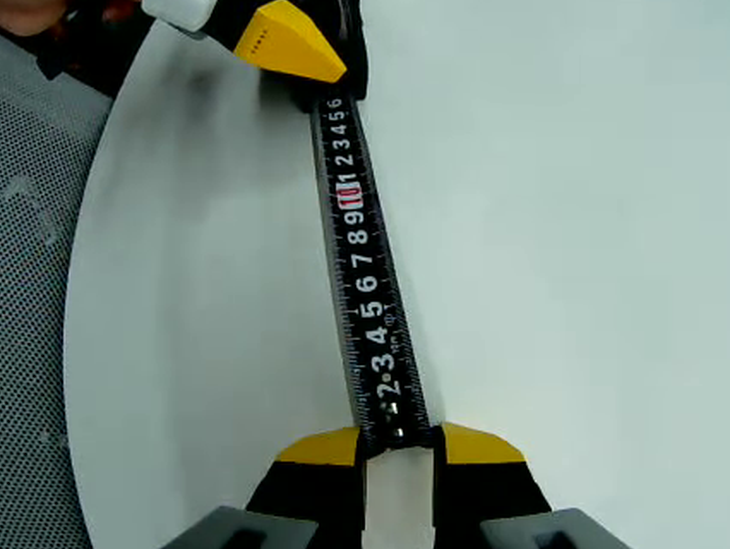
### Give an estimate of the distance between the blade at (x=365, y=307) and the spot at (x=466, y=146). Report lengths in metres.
0.09 m

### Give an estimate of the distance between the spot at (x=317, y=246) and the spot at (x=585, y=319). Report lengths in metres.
0.12 m

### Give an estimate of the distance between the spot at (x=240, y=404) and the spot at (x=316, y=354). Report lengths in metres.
0.04 m

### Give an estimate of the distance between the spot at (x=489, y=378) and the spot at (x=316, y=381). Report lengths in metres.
0.07 m

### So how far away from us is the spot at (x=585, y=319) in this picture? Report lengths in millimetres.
127 mm

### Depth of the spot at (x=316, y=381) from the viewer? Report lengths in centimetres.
14 cm

